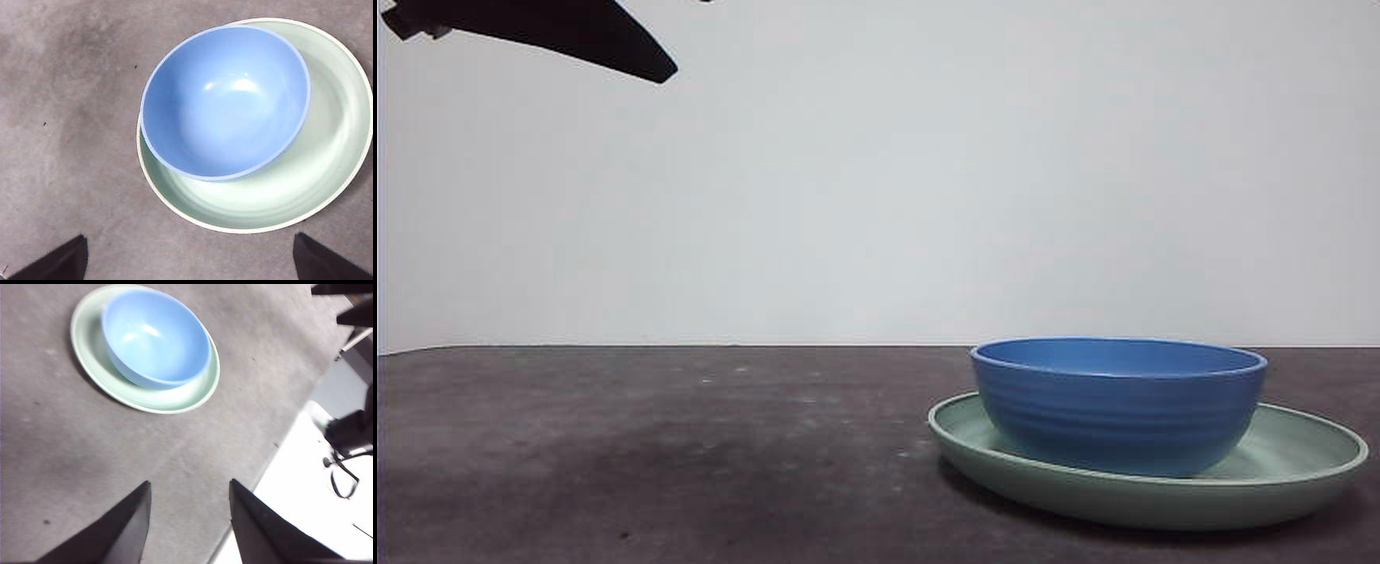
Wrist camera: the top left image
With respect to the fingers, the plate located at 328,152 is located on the right.
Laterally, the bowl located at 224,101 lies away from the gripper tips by 0.032 m right.
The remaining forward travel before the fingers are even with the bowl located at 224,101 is 0.237 m.
